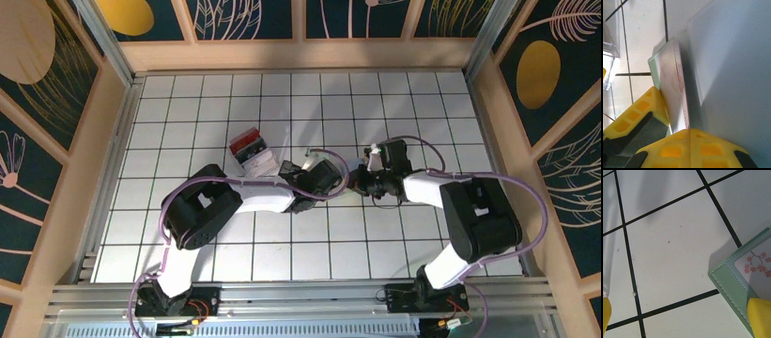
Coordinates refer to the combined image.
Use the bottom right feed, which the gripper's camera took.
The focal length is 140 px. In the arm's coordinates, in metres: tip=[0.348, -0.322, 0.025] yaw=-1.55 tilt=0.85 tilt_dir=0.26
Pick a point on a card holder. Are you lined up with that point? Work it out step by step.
Card holder: at (730, 280)
Spot straight below the gripper: (684, 305)
Gap right in the picture ≈ 0.036 m
Gap up in the picture ≈ 0.018 m
Picture right, in the arm's axes = (cos(yaw), sin(yaw)) = (cos(-1.55), sin(-1.55)) = (0.021, -1.000)
Picture up, in the arm's axes = (-sin(yaw), cos(yaw)) = (1.000, 0.021)
Move = gap right × picture right + gap up × picture up = 0.036 × (0.021, -1.000) + 0.018 × (1.000, 0.021) = (0.019, -0.036) m
Target = tip + move = (0.348, -0.322) + (0.019, -0.036) = (0.367, -0.358) m
Distance to move = √(0.019² + (-0.036)²) = 0.041 m
Lined up (within 0.02 m)? 0.041 ≥ 0.02, so no
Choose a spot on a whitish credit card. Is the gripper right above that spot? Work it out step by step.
Whitish credit card: at (761, 264)
Spot straight below the gripper: (684, 305)
Gap right in the picture ≈ 0.060 m
Gap up in the picture ≈ 0.030 m
Picture right, in the arm's axes = (cos(yaw), sin(yaw)) = (cos(-1.55), sin(-1.55)) = (0.021, -1.000)
Picture up, in the arm's axes = (-sin(yaw), cos(yaw)) = (1.000, 0.021)
Move = gap right × picture right + gap up × picture up = 0.060 × (0.021, -1.000) + 0.030 × (1.000, 0.021) = (0.031, -0.059) m
Target = tip + move = (0.348, -0.322) + (0.031, -0.059) = (0.379, -0.381) m
Distance to move = √(0.031² + (-0.059)²) = 0.067 m
Lined up (within 0.02 m)? 0.067 ≥ 0.02, so no
